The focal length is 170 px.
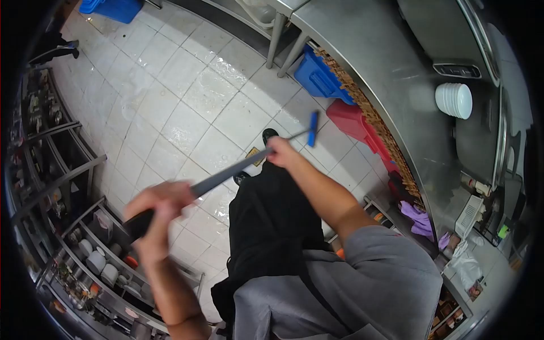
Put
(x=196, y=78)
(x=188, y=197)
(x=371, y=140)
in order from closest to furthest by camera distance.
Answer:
(x=188, y=197) → (x=371, y=140) → (x=196, y=78)

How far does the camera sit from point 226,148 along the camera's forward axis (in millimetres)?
1190

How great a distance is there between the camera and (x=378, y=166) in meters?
1.32

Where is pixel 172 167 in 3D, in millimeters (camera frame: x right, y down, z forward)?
(-771, -4, 1190)

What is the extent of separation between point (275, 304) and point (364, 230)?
0.19 meters

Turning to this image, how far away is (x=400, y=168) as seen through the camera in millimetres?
581

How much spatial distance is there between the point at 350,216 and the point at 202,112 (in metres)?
1.11

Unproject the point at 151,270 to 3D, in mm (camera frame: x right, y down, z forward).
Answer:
(-180, 153, 179)

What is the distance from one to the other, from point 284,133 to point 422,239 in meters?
1.35

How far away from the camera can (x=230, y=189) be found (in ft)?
4.23

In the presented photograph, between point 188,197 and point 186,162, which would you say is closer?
point 188,197

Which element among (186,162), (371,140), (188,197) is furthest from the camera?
(186,162)

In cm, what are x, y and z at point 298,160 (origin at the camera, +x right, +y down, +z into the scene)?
(7.2, -2.0, 47.3)

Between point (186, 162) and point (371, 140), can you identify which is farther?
point (186, 162)

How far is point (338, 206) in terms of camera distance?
0.36 m

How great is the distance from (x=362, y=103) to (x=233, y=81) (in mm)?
883

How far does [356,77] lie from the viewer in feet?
1.13

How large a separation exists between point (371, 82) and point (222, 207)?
51.24 inches

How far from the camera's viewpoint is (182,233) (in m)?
1.38

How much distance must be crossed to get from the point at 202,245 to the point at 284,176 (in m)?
1.29

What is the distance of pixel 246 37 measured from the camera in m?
0.79

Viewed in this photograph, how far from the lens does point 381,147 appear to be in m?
0.70
